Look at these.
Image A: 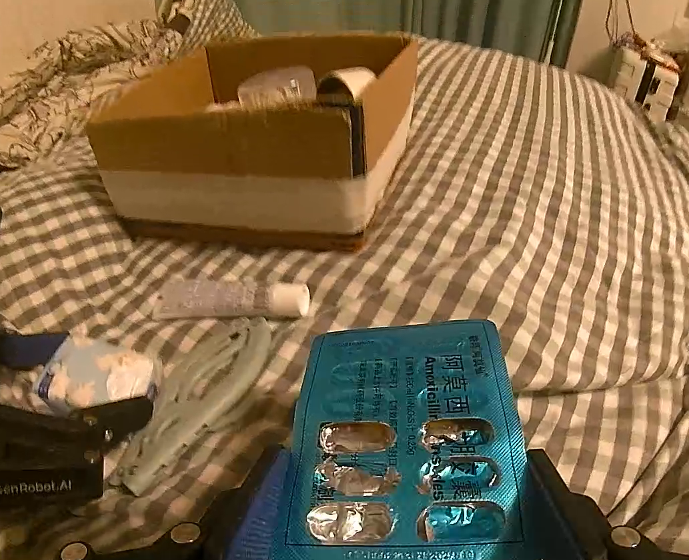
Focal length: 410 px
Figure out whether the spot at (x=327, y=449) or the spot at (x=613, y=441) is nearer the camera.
the spot at (x=327, y=449)
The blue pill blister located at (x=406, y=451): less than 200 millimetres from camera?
yes
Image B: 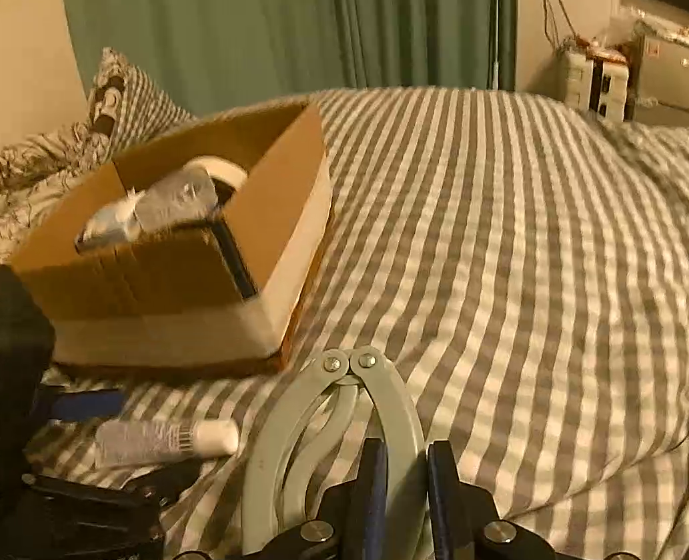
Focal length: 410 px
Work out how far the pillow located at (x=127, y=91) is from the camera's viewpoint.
611 millimetres
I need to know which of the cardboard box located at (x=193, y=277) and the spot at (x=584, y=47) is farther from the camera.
the spot at (x=584, y=47)
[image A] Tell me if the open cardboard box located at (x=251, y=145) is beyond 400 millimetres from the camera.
no
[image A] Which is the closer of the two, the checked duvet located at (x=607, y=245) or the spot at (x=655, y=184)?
the checked duvet located at (x=607, y=245)
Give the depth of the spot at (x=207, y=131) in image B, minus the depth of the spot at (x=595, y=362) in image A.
124 millimetres
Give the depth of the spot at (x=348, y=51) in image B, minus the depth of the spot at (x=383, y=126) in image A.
1766 millimetres
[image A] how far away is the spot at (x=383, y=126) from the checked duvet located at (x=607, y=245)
194 millimetres
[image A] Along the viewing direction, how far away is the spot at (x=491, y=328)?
133 millimetres
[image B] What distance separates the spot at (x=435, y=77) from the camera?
2011 millimetres
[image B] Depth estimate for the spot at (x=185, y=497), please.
182 millimetres
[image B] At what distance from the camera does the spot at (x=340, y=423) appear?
131 millimetres
